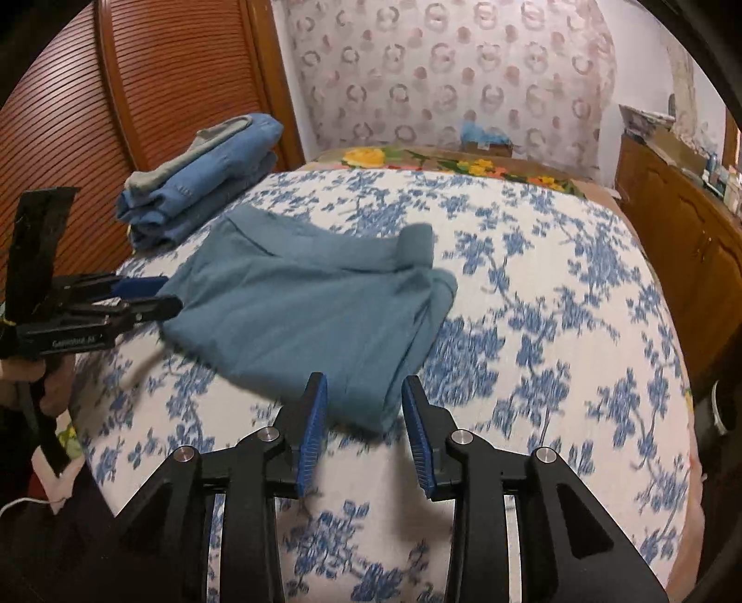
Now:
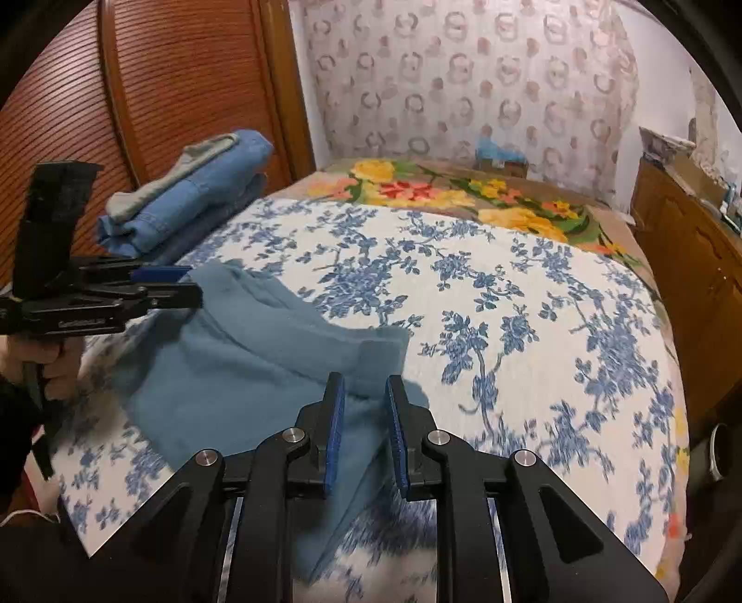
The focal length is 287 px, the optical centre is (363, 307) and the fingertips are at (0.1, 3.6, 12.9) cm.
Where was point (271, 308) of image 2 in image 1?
[311, 237]
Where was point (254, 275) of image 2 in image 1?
[287, 218]
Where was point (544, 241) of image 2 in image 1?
[530, 187]
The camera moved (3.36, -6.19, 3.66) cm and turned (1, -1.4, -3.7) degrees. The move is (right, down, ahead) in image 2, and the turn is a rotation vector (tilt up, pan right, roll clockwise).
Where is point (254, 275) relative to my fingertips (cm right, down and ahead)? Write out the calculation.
In image 1: (287, 218)
Lens distortion: small
With the camera's turn undone = (287, 218) rotated by (-1, 1.4, 3.7) degrees = (300, 220)
Parallax in y = 220 − 275 = -55 px
Pixels from centre = 220 − 307 = -87 px
Depth = (focal length × move down − pixels from centre × move ahead) ÷ parallax = (287 × (-6.19) − (-87) × 3.66) ÷ (-55) = (-1776.53 − (-318.42)) ÷ (-55) = -1458.11 ÷ (-55) = 26.5 cm
Right of the camera ≈ -10.7 cm
Down from the camera ≈ -3.2 cm
Offset = (right, down, depth) − fingertips = (-10.7, -3.2, 26.5) − (0.1, 3.6, 12.9) = (-10.8, -6.8, 13.6) cm
Between the fingers? no
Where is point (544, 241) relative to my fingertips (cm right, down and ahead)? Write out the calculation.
In image 1: (530, 187)
Lens distortion: too large to triangulate
Estimated depth ≈ 25.3 cm
Right of the camera ≈ 19.2 cm
Down from the camera ≈ -7.0 cm
Offset = (right, down, depth) − fingertips = (19.2, -7.0, 25.3) − (0.1, 3.6, 12.9) = (19.1, -10.6, 12.4) cm
Between the fingers? no
